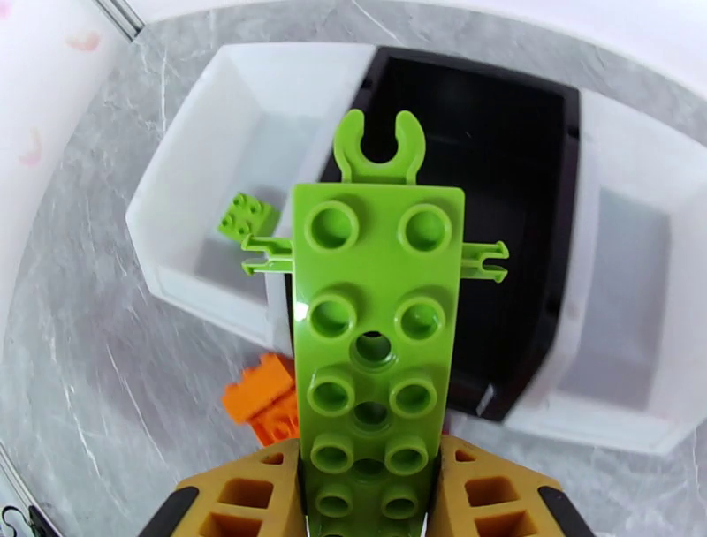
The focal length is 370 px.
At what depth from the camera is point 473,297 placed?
0.22 meters

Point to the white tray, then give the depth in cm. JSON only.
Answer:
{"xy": [164, 238], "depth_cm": 22.1}

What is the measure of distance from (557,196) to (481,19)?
0.798 feet

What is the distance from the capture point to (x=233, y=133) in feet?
0.84

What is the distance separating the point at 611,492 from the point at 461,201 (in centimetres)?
24.3

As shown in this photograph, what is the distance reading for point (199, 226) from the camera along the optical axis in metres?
0.25

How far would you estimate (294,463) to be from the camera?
7.3 cm

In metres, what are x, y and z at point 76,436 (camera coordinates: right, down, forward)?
(-0.291, 0.169, 0.251)

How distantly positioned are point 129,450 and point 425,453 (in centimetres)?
29.7

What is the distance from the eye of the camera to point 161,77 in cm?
34.6

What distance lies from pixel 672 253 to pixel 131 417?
1.452ft

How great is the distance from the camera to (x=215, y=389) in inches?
9.35

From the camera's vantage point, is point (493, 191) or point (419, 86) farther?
point (493, 191)

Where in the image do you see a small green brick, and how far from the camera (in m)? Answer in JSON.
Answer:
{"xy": [245, 215], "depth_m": 0.240}

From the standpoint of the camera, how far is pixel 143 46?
1.266 feet

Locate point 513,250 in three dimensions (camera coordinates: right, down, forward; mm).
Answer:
(93, -12, 219)

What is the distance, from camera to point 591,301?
0.20 m

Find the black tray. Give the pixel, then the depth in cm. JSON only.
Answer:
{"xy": [531, 177], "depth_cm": 22.6}

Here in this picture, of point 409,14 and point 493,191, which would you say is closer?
point 493,191
